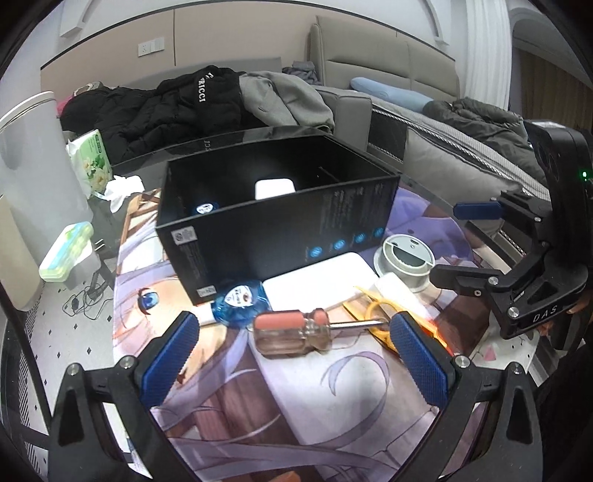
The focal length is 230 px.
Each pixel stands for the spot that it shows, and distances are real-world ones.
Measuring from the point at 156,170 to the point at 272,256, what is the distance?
357 millimetres

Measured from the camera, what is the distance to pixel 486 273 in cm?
10.6

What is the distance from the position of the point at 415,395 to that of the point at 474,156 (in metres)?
0.846

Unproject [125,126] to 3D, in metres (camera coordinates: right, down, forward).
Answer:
(-0.640, -0.453, 0.594)

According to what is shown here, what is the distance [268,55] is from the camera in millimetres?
1069

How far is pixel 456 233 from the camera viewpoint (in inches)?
9.04

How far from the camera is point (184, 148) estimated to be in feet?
1.498

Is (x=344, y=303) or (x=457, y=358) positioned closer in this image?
(x=457, y=358)

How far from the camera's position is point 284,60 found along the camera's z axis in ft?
3.686

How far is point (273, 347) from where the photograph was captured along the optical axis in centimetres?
11.9

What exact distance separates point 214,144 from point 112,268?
0.376m

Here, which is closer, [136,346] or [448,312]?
[136,346]

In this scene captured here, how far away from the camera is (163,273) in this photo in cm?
17.8

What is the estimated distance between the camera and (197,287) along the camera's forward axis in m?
0.145

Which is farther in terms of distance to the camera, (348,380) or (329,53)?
(329,53)

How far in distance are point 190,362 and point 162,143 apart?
819 mm

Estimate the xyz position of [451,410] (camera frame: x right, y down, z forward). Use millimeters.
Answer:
(45, 47, 41)

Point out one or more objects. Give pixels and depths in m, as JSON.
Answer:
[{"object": "white flat pack", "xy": [318, 282], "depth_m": 0.169}, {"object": "screwdriver", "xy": [293, 329], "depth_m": 0.121}, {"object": "blue round bottle", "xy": [238, 298], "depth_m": 0.142}, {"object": "black box", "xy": [277, 230], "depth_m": 0.144}, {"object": "white charger", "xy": [274, 187], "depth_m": 0.229}]
